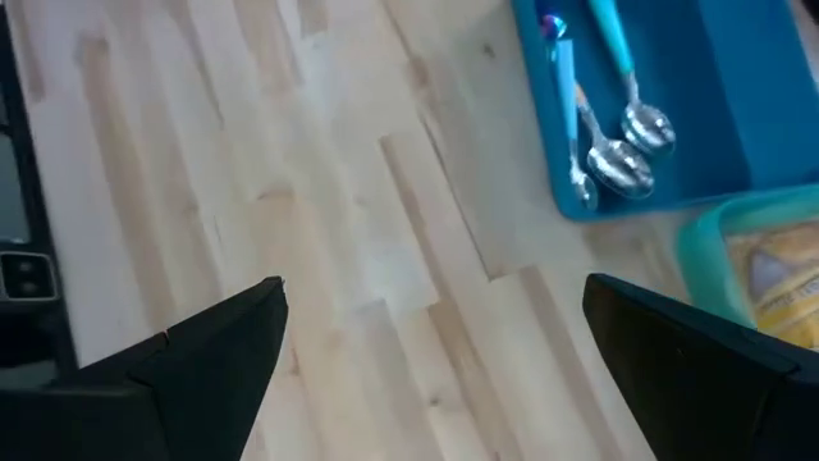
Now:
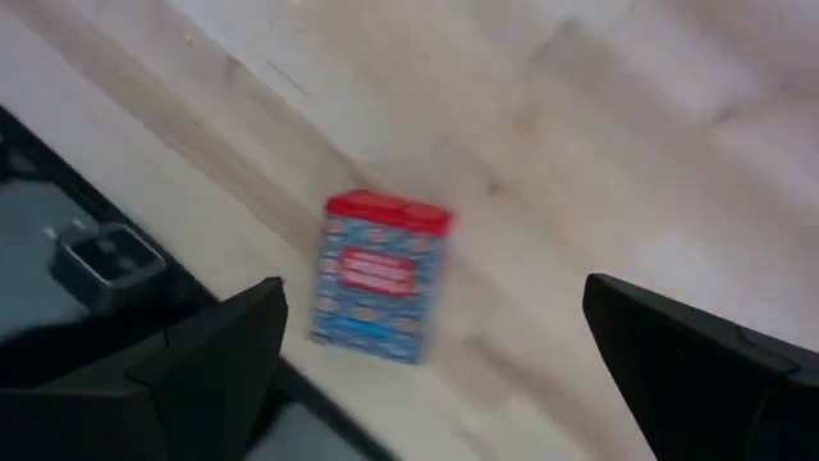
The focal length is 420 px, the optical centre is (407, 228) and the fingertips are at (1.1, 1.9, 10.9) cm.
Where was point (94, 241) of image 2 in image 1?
[19, 259]
